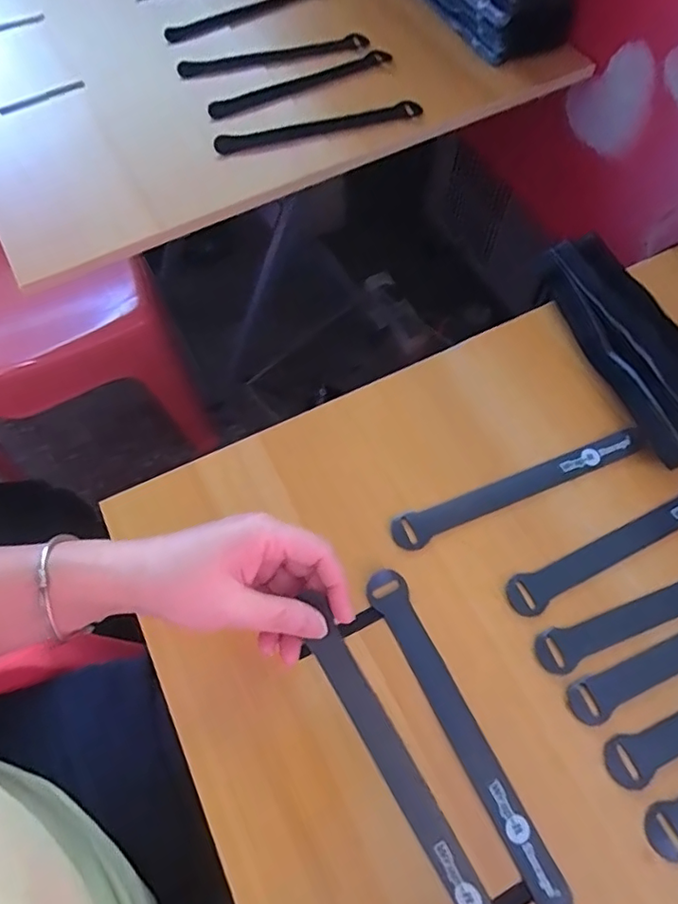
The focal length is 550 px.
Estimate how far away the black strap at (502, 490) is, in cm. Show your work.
Edges: (392, 538), (642, 443)
Physical span: about 18.8 cm
Span in the image = sqrt((642 - 392)^2 + (538 - 443)^2) = 267 px
Depth = focal length * physical span / span in the image = 550 * 18.8 / 267 = 38.7 cm
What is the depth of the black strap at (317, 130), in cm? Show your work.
Edges: (214, 147), (422, 108)
Physical span: about 19.7 cm
Span in the image = sqrt((422 - 214)^2 + (147 - 108)^2) = 212 px
Depth = focal length * physical span / span in the image = 550 * 19.7 / 212 = 51.1 cm
